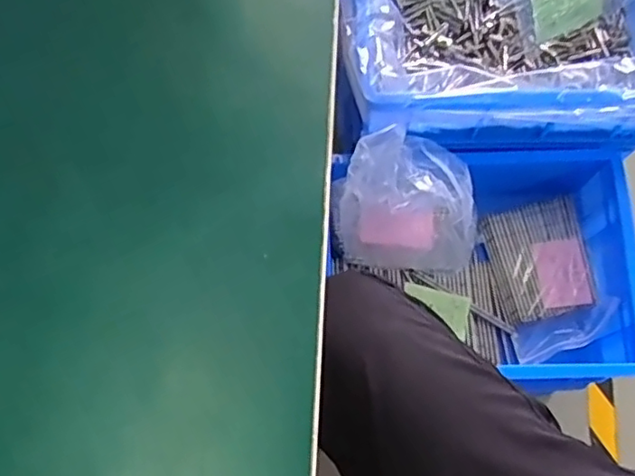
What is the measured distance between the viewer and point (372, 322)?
43.8cm

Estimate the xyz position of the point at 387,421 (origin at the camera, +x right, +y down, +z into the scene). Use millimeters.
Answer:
(50, 131, 418)

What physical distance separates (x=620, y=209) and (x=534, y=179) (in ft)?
0.385

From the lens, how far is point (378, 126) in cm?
77.0

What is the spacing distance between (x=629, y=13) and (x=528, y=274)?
1.168 ft

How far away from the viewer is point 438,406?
0.408m

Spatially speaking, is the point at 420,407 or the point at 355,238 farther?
the point at 355,238

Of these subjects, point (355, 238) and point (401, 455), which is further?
point (355, 238)

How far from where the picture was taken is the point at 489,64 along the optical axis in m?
0.829

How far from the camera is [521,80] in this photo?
78.5 cm

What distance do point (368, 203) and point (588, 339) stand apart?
34.7 centimetres

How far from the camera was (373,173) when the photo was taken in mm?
677

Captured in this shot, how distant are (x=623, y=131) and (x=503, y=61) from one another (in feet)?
0.574

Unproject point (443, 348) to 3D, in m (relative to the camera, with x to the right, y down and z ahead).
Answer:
(0.093, 0.082, 0.439)

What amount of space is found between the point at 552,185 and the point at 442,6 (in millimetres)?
281

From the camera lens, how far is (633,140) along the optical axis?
81.4 centimetres

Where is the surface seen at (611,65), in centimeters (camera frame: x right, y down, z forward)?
(33.5, -19.2, 73.2)

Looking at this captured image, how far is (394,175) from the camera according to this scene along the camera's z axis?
2.249 feet

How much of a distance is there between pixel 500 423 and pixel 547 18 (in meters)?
0.589

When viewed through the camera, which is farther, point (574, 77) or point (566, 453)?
point (574, 77)

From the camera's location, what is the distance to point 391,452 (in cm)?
41.4
